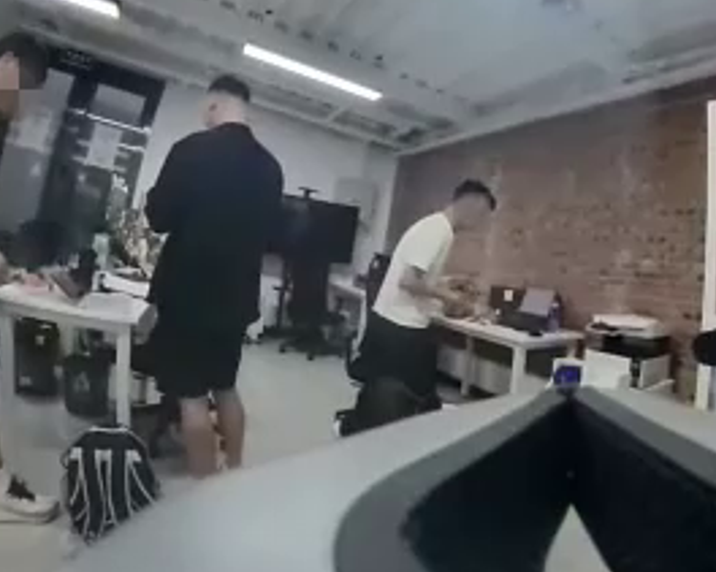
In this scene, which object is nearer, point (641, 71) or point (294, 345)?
point (641, 71)

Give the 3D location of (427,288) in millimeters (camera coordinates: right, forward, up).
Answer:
(343, 2136, -18)

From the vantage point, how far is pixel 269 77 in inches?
166.77

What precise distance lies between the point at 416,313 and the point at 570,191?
168.0cm

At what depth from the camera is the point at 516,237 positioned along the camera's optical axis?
3.41m

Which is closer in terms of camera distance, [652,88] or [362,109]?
[652,88]

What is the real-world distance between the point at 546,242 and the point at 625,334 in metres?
1.31

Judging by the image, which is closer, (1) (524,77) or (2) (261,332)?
(1) (524,77)

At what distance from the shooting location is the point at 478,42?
2.76 meters

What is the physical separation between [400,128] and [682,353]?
13.653 ft

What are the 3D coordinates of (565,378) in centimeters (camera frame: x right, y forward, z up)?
(103.5, 199.0, -53.3)

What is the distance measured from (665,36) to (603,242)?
5.253 ft

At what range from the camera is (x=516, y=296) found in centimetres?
327.7

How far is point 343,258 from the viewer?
17.378 feet

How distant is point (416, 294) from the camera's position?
2172 mm

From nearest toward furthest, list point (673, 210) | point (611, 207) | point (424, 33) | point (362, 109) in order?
1. point (673, 210)
2. point (611, 207)
3. point (424, 33)
4. point (362, 109)

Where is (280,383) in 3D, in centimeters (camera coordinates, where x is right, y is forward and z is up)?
(-65.6, 371.4, -80.5)

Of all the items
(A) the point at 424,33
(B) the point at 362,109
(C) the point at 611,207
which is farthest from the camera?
(B) the point at 362,109

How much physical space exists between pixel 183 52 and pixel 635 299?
454.9 centimetres

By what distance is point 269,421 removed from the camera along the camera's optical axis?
9.622ft

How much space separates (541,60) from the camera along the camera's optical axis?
2763 millimetres

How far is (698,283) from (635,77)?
1.61 m

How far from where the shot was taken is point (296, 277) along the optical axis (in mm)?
5175
